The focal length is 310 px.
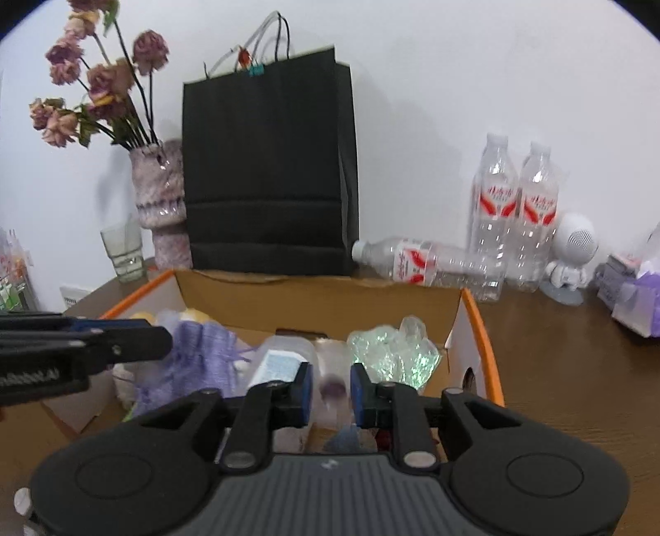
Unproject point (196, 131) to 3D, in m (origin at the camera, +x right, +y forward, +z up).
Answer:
(-0.200, 0.374, 0.244)

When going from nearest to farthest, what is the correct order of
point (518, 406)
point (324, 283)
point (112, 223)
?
point (518, 406) → point (324, 283) → point (112, 223)

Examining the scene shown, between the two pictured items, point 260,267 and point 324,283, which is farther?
point 260,267

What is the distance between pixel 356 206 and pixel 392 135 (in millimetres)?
128

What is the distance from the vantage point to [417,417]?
0.07 m

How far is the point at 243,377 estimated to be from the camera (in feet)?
0.62

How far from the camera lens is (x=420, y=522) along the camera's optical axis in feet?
0.13

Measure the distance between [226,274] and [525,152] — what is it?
458 millimetres

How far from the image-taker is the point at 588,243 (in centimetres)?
32.5

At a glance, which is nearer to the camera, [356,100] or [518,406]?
[518,406]

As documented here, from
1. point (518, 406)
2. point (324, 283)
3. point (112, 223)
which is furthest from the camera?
point (112, 223)

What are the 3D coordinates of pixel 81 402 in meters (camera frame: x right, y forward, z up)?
(-0.233, 0.201, -0.098)

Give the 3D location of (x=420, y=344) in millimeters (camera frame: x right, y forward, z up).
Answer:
(66, 221, -36)

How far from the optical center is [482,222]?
393 mm

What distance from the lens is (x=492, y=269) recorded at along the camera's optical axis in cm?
36.6

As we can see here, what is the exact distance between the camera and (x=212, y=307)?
348 millimetres

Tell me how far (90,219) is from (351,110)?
2.647ft

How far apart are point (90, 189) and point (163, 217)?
471mm

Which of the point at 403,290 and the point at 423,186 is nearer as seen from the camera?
the point at 403,290

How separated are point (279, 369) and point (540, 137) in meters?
0.48

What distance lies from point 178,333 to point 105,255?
781 mm

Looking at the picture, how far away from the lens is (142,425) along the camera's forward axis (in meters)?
0.06

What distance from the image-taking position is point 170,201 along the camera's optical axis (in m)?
0.45
